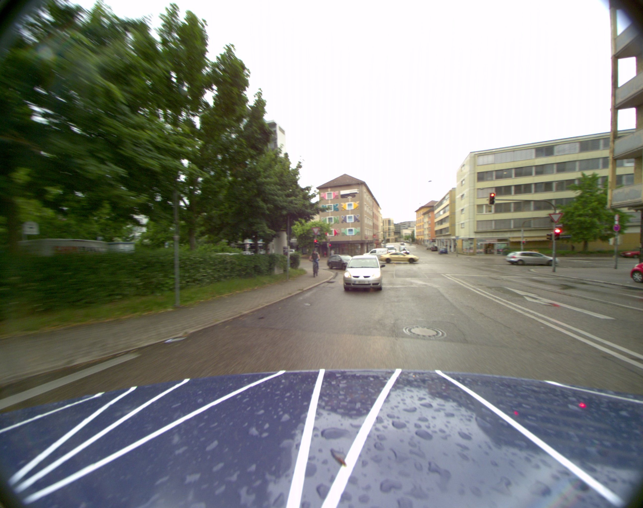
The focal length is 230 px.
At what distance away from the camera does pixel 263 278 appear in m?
12.2

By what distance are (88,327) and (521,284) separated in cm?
1657

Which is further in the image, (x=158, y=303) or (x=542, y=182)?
(x=542, y=182)

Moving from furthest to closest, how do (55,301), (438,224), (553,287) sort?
(438,224) > (553,287) > (55,301)

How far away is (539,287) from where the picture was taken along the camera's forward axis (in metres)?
10.7

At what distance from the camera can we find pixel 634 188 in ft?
40.3

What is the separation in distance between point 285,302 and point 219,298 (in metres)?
2.44

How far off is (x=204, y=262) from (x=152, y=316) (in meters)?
3.49

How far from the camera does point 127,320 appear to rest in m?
5.62

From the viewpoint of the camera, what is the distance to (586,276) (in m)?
14.1

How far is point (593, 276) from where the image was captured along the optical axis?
45.6 feet

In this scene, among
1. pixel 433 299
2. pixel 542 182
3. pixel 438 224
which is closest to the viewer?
pixel 433 299

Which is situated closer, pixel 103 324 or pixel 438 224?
pixel 103 324

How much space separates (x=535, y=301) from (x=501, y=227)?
4268cm

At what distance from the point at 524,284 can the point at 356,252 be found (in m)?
42.2

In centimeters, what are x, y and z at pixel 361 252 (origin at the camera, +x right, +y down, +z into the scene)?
(846, -92, 4911)

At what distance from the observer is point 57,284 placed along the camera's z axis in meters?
5.21

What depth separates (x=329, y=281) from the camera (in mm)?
14387

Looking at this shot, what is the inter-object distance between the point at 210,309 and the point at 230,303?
3.15 feet

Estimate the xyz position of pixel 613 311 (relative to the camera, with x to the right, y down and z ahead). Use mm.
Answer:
(8162, 1547, 6338)

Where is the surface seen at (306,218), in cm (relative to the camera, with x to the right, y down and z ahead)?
(-114, -267, 1578)

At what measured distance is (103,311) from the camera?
6056 millimetres

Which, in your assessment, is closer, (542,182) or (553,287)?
(553,287)
